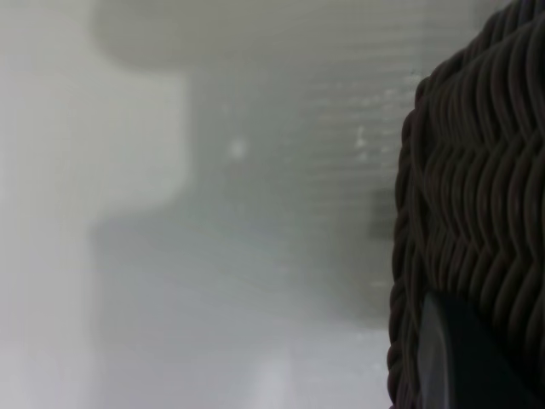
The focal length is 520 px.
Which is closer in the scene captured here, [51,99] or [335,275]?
[51,99]

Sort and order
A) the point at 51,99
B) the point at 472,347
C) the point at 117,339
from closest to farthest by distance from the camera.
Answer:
1. the point at 472,347
2. the point at 51,99
3. the point at 117,339

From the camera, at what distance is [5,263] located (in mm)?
198

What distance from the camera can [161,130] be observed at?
0.646 feet

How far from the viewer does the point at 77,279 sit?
0.666 feet

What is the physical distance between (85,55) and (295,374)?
0.152 metres

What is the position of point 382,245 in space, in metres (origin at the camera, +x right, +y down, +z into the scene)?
(0.044, 0.015, 0.218)

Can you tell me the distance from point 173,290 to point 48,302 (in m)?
0.047

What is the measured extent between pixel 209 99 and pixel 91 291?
0.088 m

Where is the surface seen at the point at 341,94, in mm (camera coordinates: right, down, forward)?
(25, -46, 205)

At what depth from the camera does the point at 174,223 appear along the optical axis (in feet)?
0.671

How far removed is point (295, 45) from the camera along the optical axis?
0.198 meters

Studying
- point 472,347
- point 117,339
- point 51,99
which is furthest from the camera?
point 117,339

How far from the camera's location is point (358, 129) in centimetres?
20.8

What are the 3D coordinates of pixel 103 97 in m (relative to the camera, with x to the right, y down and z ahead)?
(-0.064, -0.041, 0.191)

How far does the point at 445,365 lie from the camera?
0.095m

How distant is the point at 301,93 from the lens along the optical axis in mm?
202

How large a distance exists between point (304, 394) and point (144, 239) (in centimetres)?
9.6

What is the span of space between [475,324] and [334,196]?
11.1 centimetres

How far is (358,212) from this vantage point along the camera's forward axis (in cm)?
21.5

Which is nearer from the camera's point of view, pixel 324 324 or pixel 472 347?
pixel 472 347

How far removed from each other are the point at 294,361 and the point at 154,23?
0.479ft

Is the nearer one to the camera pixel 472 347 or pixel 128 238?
pixel 472 347
